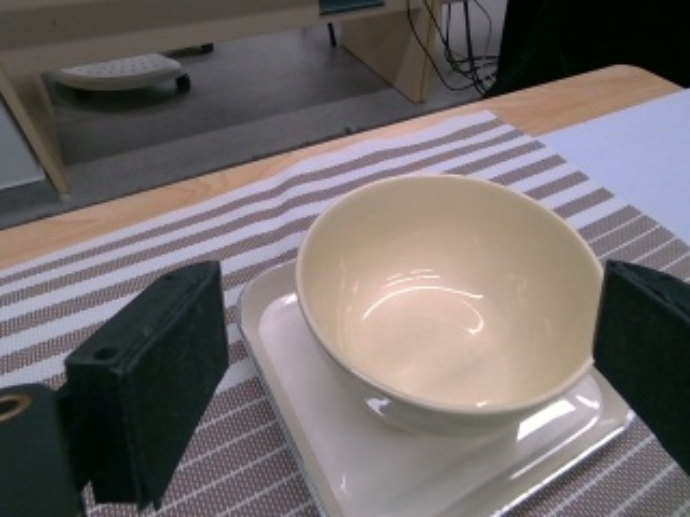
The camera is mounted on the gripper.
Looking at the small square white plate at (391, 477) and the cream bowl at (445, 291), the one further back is the cream bowl.
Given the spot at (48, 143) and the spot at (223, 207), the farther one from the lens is the spot at (48, 143).
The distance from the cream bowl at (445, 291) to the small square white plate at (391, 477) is 100 mm.
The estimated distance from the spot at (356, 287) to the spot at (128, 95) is 1689 mm.
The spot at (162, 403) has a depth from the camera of 71 mm.
